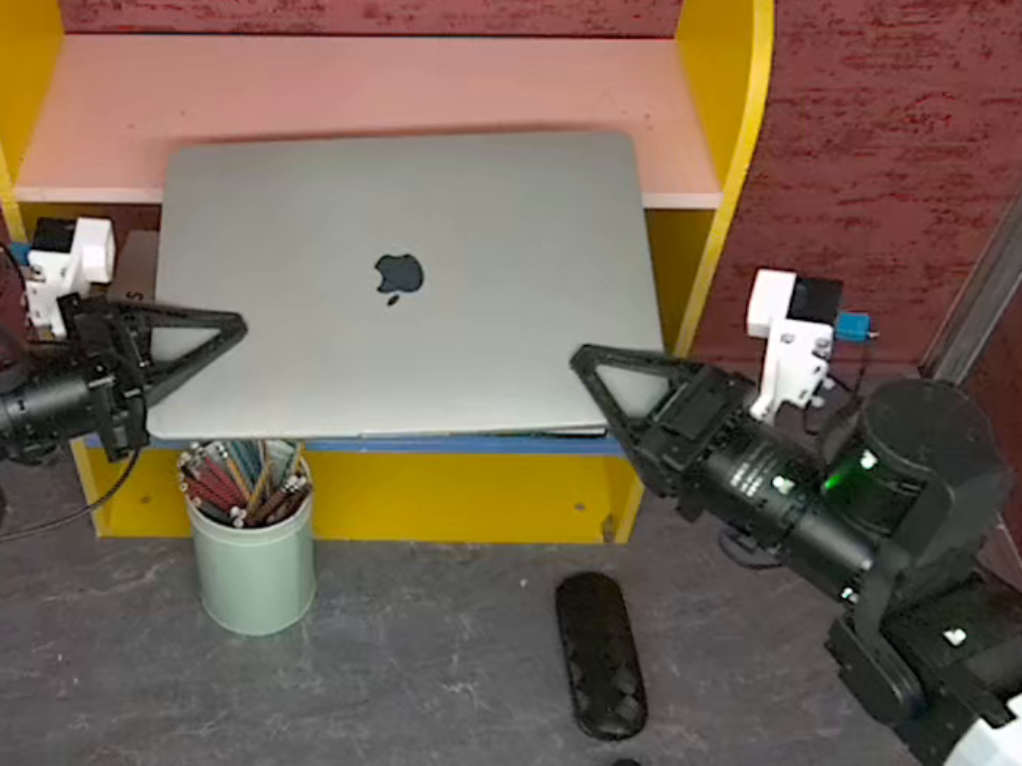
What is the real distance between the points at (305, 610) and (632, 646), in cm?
29.3
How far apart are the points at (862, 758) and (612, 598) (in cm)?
24.3
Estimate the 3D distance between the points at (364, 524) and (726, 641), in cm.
34.9
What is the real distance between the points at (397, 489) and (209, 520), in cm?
25.0
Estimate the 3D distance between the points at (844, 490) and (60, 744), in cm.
68.0
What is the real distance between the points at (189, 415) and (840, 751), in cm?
64.0
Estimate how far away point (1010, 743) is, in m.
0.491
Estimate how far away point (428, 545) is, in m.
1.090
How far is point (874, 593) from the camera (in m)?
0.538
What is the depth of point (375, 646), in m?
1.014
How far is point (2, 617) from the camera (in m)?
1.037
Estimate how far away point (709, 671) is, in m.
1.002
